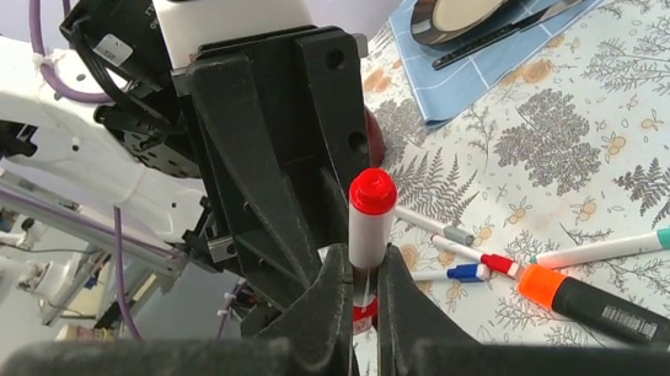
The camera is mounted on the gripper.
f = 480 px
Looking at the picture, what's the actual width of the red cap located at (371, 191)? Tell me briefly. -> Probably around 10 mm.
